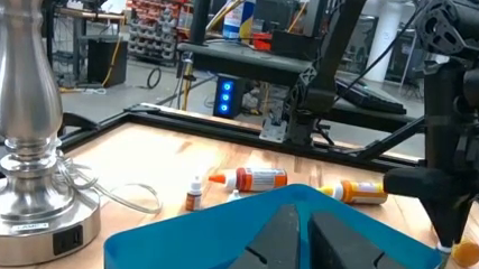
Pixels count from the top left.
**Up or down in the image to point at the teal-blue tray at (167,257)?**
Down

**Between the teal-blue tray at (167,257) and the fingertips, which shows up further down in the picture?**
The teal-blue tray at (167,257)

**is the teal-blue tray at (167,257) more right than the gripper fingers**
No

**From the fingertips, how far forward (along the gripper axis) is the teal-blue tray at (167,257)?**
0.19 m

